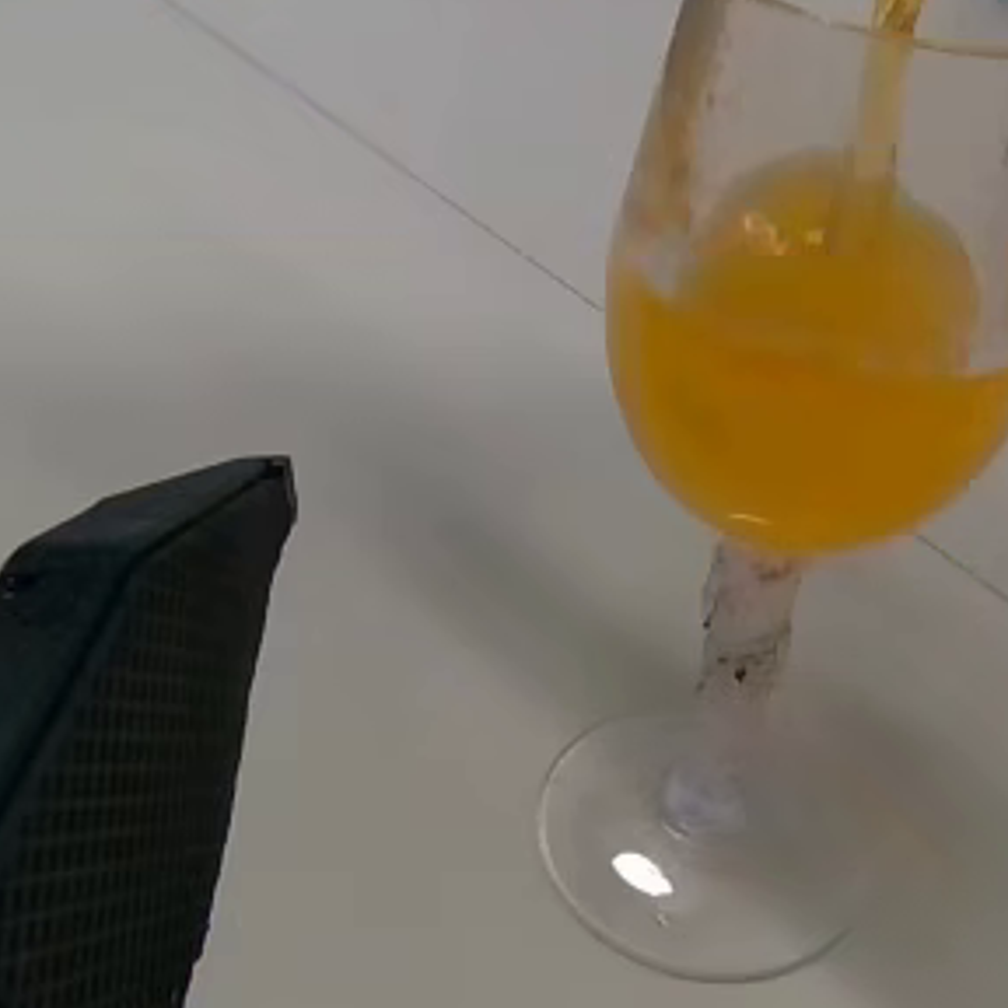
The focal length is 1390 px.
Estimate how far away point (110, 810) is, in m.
0.07
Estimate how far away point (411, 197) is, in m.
0.51
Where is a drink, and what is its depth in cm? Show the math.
Pixel: (810, 400)
Edges: (649, 465), (968, 255)
Apparent span = √((968 − 649)² + (465 − 255)²) = 382 px
Actual span ≈ 5.7 cm
Distance from the camera = focal length × actual span / apparent span = 1390 × 5.7 / 382 = 20.7 cm
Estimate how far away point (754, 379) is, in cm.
19.4
